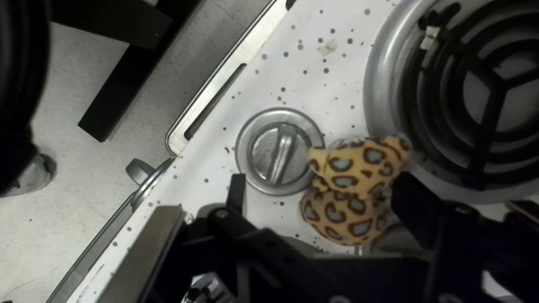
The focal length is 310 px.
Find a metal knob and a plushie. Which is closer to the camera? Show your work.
Metal knob: pixel (279, 151), depth ≈ 18.3 cm
Plushie: pixel (349, 193), depth ≈ 15.3 cm
Depths: 15.3 < 18.3
Closer: plushie
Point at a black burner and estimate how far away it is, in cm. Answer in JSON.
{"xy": [476, 92], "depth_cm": 16.7}
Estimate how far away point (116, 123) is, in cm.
74.7
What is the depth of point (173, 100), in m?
0.76
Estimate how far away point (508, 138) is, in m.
0.17
